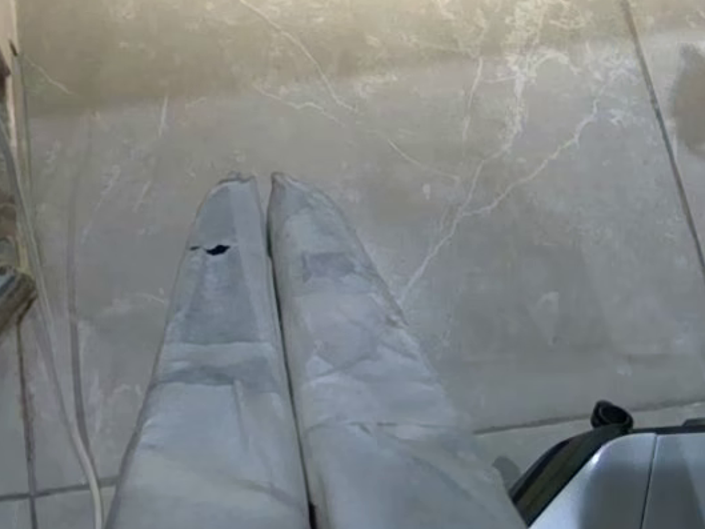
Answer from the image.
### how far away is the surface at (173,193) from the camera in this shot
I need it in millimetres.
739 millimetres

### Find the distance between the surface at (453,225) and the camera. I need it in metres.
0.779 metres

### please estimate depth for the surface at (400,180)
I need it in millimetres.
780 millimetres

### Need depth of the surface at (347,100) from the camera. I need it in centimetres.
79.0 centimetres

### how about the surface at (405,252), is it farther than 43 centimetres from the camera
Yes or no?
yes

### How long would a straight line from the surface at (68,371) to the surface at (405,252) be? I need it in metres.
0.302 metres

